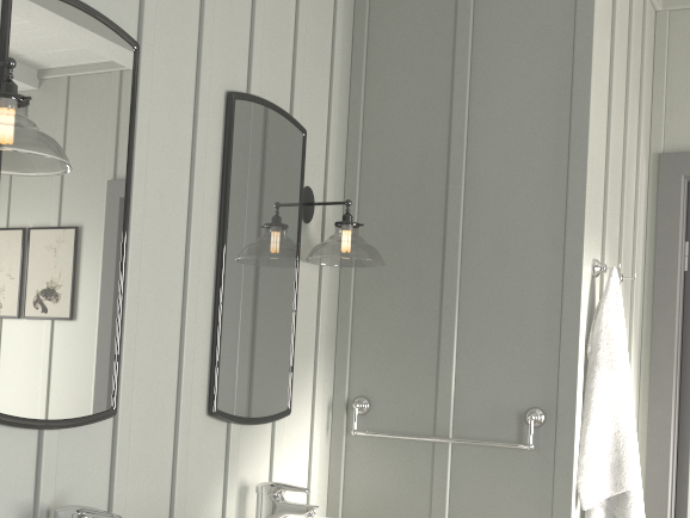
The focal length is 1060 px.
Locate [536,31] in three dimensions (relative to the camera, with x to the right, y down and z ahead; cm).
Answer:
(56, -66, 319)

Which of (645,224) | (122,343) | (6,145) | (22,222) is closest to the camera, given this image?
(6,145)

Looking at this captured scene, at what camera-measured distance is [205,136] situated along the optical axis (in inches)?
103

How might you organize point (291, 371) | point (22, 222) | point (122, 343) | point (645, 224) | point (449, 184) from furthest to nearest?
point (645, 224), point (449, 184), point (291, 371), point (122, 343), point (22, 222)

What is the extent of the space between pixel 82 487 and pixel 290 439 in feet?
3.09

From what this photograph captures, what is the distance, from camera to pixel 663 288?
12.8 ft

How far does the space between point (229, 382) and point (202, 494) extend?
296 mm

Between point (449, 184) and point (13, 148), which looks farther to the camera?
point (449, 184)

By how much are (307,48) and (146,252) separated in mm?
1010

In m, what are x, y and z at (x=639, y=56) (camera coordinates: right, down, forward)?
(1.02, -0.70, 3.80)

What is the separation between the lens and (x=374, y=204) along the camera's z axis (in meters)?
3.34

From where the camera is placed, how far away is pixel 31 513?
80.8 inches

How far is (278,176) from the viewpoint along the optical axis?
295cm

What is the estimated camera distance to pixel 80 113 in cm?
218

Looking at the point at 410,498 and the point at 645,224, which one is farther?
the point at 645,224

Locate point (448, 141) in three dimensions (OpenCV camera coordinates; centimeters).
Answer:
(31, -35, 326)

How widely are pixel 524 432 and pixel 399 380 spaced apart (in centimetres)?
42

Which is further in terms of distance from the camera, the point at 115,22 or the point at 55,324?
the point at 115,22

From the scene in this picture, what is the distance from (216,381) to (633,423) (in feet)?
4.12

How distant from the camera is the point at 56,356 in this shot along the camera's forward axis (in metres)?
2.10

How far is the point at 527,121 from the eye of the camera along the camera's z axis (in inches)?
125

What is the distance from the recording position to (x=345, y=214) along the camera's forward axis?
307 cm

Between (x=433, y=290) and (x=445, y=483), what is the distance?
1.91 feet
